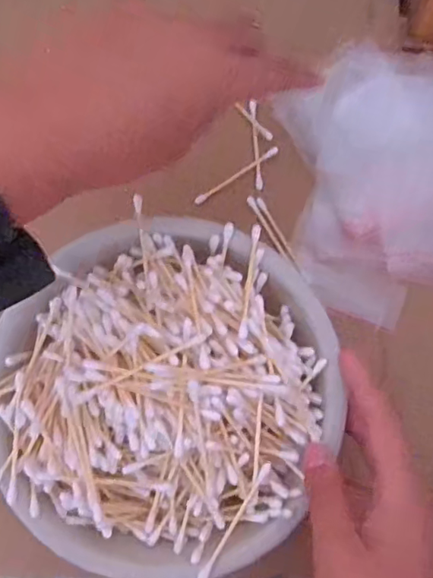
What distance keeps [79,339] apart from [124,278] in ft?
0.143

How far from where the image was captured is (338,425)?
0.293 m

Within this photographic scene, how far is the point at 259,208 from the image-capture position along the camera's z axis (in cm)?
38.4

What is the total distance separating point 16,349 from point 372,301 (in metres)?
0.226

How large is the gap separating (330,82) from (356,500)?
0.276 m

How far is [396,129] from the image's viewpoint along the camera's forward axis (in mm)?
376

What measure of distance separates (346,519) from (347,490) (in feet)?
0.046

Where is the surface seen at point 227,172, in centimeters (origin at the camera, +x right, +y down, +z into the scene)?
(0.8, -8.3, 39.4)

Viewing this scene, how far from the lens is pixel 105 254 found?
0.318 m

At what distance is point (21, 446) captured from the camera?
0.962 feet

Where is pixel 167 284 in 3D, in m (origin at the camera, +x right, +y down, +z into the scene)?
(-0.027, -0.002, 0.301)

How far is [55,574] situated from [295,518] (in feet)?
1.970

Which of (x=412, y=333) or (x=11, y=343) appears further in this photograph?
(x=412, y=333)

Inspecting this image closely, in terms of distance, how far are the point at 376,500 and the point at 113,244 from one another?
0.196 metres

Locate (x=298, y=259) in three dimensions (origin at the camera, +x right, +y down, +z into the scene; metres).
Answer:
(0.056, -0.020, 0.377)

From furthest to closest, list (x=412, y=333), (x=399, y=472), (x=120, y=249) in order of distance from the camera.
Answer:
(x=412, y=333), (x=120, y=249), (x=399, y=472)

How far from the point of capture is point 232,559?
0.924 feet

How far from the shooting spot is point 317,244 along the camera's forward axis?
0.377m

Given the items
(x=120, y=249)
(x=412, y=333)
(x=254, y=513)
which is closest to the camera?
(x=254, y=513)

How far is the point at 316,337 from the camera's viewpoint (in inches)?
12.04

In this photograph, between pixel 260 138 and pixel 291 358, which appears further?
pixel 260 138

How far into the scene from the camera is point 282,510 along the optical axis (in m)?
0.281

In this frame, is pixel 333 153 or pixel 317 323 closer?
pixel 317 323
